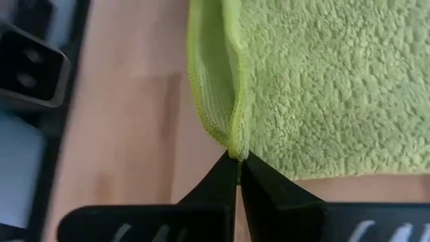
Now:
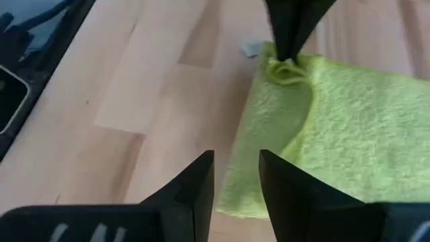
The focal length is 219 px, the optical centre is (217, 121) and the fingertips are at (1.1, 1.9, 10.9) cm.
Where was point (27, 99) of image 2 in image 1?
[64, 65]
